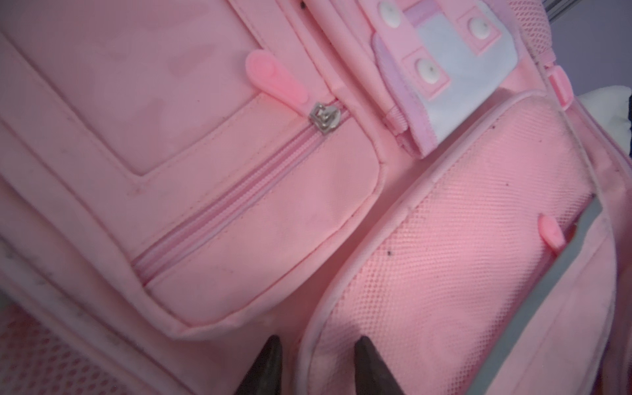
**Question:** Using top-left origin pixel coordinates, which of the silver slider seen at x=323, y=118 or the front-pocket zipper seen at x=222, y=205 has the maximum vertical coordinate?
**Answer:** the front-pocket zipper

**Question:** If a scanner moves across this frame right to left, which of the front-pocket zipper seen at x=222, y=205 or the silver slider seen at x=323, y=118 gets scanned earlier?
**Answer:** the silver slider

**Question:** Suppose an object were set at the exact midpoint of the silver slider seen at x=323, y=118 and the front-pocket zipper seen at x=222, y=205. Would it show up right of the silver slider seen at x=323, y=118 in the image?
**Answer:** no

